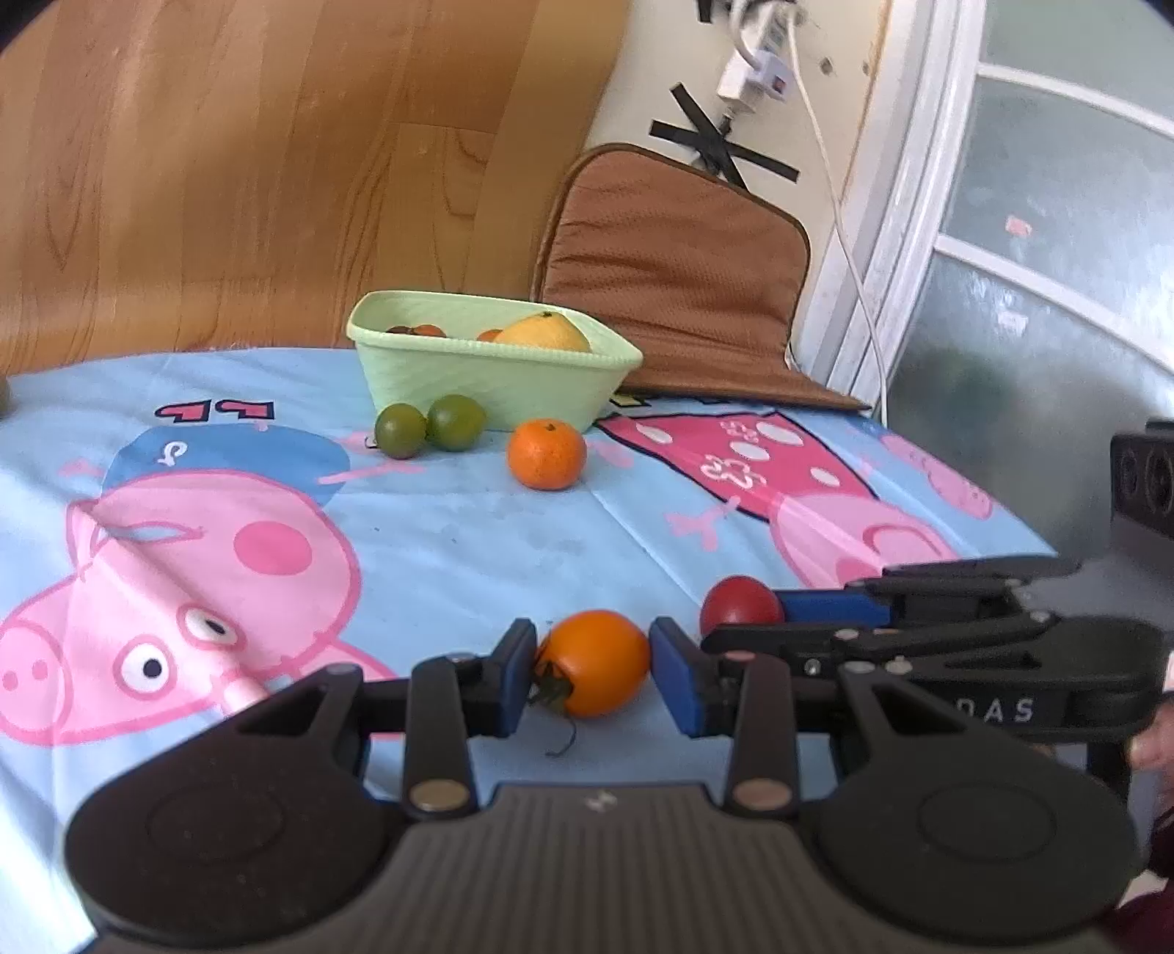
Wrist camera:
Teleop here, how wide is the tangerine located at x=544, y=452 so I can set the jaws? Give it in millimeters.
38 mm
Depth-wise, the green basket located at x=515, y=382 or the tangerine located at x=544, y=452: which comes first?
the tangerine
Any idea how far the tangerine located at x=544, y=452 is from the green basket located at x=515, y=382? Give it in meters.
0.062 m
